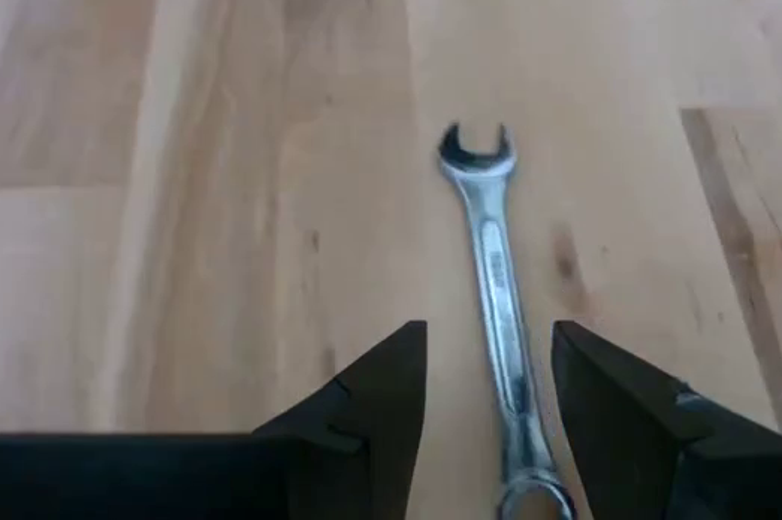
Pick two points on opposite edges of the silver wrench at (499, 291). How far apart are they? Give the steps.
True span ≈ 9.7 cm
Opposite edges: (476, 152), (532, 490)
Span in the image = √((532 − 476)² + (490 − 152)²) = 343 px
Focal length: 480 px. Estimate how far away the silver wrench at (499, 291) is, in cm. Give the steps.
Distance = focal length × true span ÷ span in the image = 480 × 9.7 ÷ 343 = 13.6 cm
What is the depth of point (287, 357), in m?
0.130
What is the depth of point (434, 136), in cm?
15.8
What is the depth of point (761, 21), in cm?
18.7
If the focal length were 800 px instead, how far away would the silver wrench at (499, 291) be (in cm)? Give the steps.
Distance = focal length × true span ÷ span in the image = 800 × 9.7 ÷ 343 = 22.6 cm
